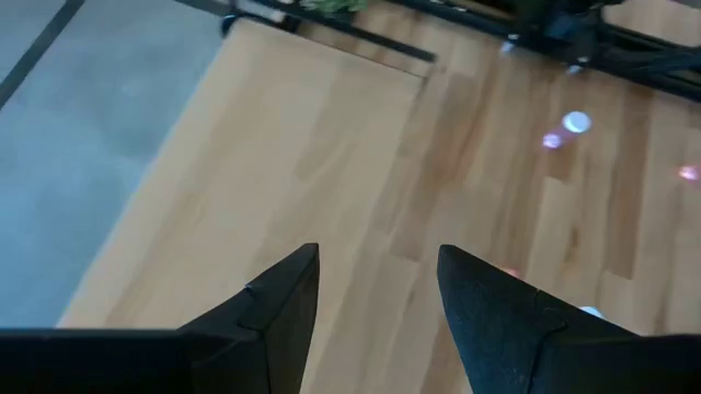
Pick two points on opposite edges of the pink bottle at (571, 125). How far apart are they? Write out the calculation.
Physical size: about 6.6 cm
Endpoints: (543, 143), (587, 116)
Apparent size = sqrt((587 - 543)^2 + (143 - 116)^2) = 52 px
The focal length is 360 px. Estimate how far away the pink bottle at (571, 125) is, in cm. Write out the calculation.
Depth = focal length * physical size / apparent size = 360 * 6.6 / 52 = 45.7 cm
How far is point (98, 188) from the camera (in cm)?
129.8
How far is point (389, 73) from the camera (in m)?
0.34
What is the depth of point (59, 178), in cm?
130.6
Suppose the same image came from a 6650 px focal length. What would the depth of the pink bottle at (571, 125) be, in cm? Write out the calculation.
Depth = focal length * physical size / apparent size = 6650 * 6.6 / 52 = 844.0 cm
